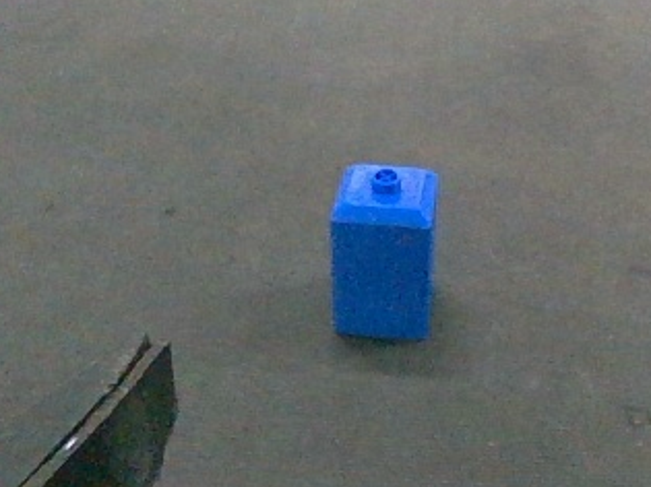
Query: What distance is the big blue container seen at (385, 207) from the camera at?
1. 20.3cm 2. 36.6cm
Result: 2. 36.6cm
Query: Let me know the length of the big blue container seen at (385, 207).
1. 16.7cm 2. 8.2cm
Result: 2. 8.2cm
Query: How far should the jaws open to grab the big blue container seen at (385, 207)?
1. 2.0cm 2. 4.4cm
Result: 2. 4.4cm
